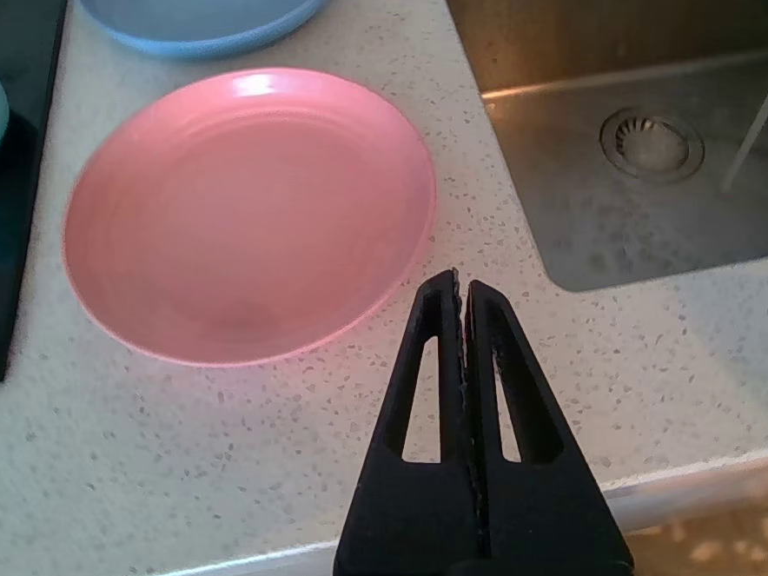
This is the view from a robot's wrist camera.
Operator: Determine the physical width of the pink plate seen at [247, 210].
Robot: 20.5 cm
Operator: Compute the depth of the pink plate seen at [247, 210] in camera coordinates.
Robot: 34.6 cm
